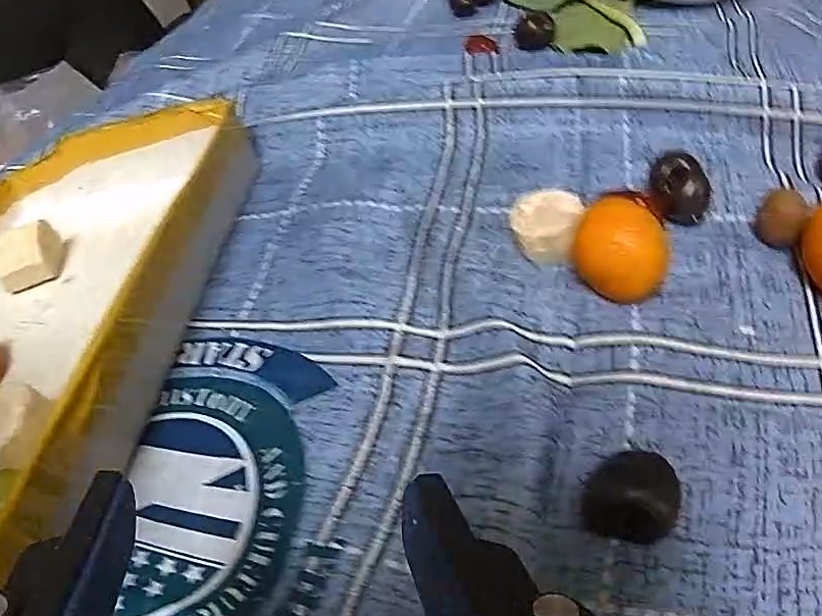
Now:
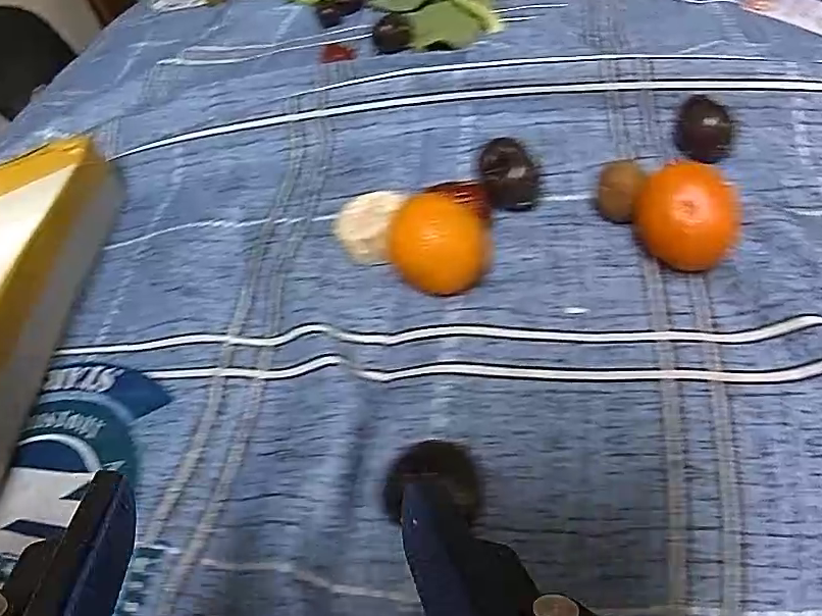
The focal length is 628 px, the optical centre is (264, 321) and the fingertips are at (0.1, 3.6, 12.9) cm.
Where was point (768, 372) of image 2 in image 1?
out of view
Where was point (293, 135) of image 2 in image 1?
[446, 122]
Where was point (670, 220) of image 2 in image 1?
out of view
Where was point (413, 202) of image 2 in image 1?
[597, 205]
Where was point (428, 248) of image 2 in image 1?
[621, 253]
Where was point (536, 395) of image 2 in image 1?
[716, 410]
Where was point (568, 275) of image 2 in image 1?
[737, 295]
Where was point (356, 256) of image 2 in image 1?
[530, 253]
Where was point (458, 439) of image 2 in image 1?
[651, 449]
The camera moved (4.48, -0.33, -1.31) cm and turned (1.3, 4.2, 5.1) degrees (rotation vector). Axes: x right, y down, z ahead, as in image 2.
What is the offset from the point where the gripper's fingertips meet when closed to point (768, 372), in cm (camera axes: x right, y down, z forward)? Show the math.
Match in image 1: out of view, so can't triangulate
Depth ≈ 13.8 cm
Right of the camera ≈ 14.6 cm
Down from the camera ≈ 1.5 cm
From the fingertips = (right, down, depth) − fingertips = (14.6, 1.5, 13.8) − (0.1, 3.6, 12.9) = (14.5, -2.1, 0.9) cm
Between the fingers? no
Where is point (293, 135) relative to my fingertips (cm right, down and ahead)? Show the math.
Match in image 1: (446, 122)
Lens distortion: too large to triangulate
Depth ≈ 31.2 cm
Right of the camera ≈ 1.5 cm
Down from the camera ≈ -9.6 cm
From the fingertips = (right, down, depth) − fingertips = (1.5, -9.6, 31.2) − (0.1, 3.6, 12.9) = (1.4, -13.2, 18.3) cm
Between the fingers? no
